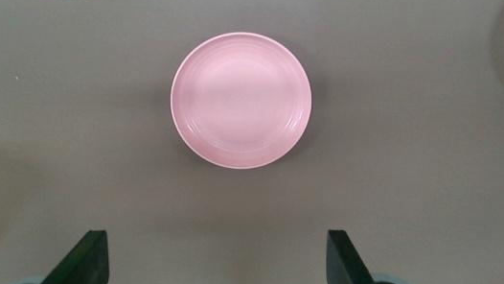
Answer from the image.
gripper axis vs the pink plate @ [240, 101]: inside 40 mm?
Yes
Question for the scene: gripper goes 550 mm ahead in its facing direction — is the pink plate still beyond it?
No
